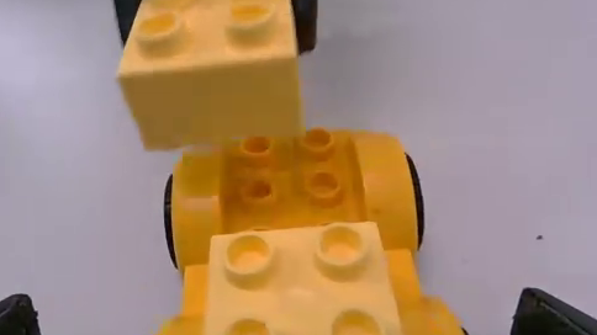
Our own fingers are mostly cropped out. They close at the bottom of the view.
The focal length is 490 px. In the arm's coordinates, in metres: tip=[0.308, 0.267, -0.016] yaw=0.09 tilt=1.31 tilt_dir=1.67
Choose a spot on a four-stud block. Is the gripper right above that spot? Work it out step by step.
Four-stud block: at (212, 75)
Spot straight below the gripper: (276, 319)
Offset right in the picture ≈ -0.008 m
Offset up in the picture ≈ 0.024 m
Picture right, in the arm's axes = (cos(yaw), sin(yaw)) = (cos(0.09), sin(0.09)) = (0.996, 0.090)
Picture up, in the arm's axes = (-sin(yaw), cos(yaw)) = (-0.090, 0.996)
Move = offset right · picture right + offset up · picture up = -0.008 · (0.996, 0.090) + 0.024 · (-0.090, 0.996) = (-0.010, 0.023) m
Goal = tip + move = (0.308, 0.267) + (-0.010, 0.023) = (0.298, 0.290) m
Length of the move = √((-0.010)² + 0.023²) = 0.025 m
Lined up (within 0.02 m)? 0.025 ≥ 0.02, so no
